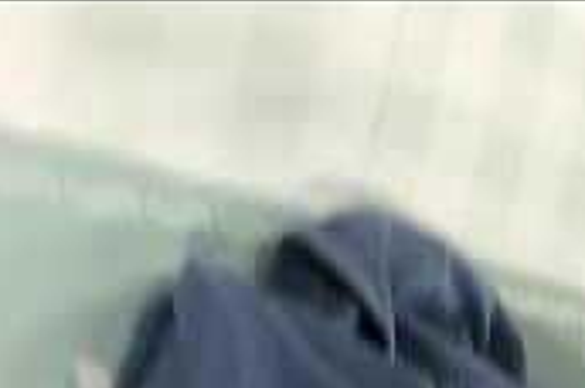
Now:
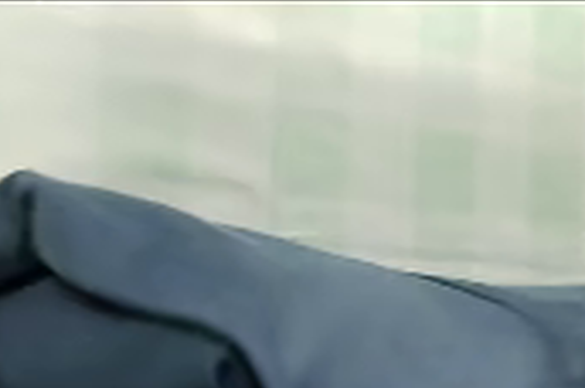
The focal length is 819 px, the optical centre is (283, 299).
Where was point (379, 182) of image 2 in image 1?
out of view
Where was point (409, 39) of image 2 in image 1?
out of view
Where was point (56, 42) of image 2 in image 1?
out of view
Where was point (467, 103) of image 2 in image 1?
out of view
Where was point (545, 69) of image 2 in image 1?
out of view
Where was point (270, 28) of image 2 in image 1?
out of view
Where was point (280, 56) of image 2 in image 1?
out of view
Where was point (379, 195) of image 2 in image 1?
out of view
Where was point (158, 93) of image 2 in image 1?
out of view
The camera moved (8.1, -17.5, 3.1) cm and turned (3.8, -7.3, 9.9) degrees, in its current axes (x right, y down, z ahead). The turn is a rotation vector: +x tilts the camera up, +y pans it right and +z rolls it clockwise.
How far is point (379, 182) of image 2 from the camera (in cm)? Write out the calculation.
Same point in image 1: out of view, so can't triangulate
Depth by eye ≈ 37.8 cm
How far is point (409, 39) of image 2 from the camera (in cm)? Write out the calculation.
Same point in image 1: out of view, so can't triangulate
Depth by eye ≈ 38.9 cm
